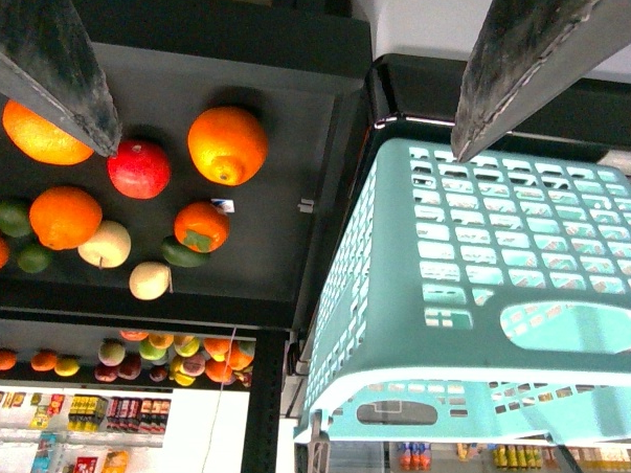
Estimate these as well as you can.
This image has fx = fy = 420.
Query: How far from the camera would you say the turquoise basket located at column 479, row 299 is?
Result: approximately 22.7 cm
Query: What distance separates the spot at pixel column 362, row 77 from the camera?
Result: approximately 36.0 cm
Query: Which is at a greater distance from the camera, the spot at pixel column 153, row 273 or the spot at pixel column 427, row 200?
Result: the spot at pixel column 153, row 273
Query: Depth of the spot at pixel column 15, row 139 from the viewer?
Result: approximately 49.1 cm
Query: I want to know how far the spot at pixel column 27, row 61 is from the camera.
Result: approximately 7.4 cm
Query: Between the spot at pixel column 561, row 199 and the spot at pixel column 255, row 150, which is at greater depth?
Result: the spot at pixel column 255, row 150
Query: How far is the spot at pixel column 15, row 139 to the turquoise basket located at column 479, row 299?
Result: approximately 53.6 cm
